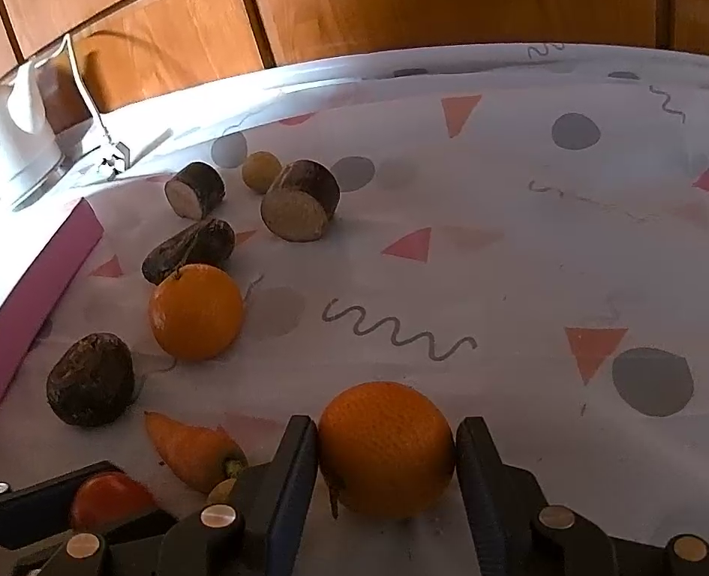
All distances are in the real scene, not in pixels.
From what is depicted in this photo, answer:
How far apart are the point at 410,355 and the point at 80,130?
1.816 ft

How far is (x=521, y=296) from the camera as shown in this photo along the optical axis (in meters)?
0.172

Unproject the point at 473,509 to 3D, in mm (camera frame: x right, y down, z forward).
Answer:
(25, 49, 90)

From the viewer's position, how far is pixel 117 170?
15.38 inches

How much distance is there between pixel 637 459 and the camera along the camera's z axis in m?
0.111

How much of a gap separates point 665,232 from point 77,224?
34.0cm

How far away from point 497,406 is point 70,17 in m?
0.611

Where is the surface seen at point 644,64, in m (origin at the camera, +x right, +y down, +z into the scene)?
(0.244, -0.197, 0.305)

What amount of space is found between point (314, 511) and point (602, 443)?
0.291ft

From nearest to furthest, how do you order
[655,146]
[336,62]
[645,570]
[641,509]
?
[645,570] < [641,509] < [655,146] < [336,62]

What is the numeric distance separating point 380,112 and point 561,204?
0.132 m

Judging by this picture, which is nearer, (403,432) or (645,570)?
(645,570)

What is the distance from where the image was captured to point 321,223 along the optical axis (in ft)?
0.737

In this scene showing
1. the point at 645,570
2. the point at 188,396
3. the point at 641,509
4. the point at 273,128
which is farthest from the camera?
the point at 273,128

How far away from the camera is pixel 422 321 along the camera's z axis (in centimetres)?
17.5

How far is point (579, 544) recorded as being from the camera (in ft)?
0.209

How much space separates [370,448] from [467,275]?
4.01 inches

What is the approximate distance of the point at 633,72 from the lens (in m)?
0.305

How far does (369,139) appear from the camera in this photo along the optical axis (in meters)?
0.281

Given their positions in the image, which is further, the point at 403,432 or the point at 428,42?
the point at 428,42

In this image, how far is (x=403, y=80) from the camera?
361 millimetres

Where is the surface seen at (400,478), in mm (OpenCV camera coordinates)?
(11, 46, 104)

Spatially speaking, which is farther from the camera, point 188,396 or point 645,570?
point 188,396
